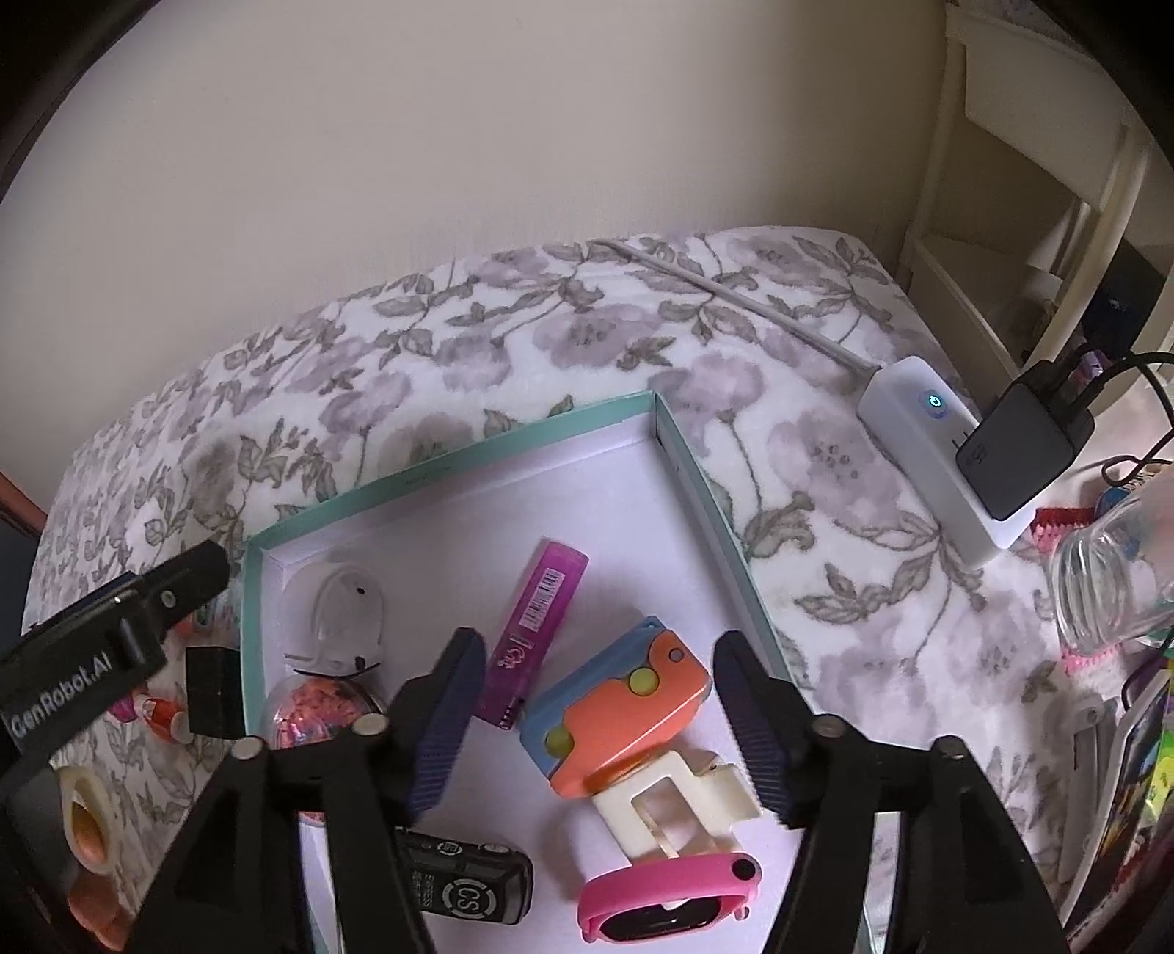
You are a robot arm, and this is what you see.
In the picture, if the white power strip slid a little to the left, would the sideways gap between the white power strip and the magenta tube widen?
no

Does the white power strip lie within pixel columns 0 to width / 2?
no

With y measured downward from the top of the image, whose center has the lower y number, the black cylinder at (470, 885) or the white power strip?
the white power strip

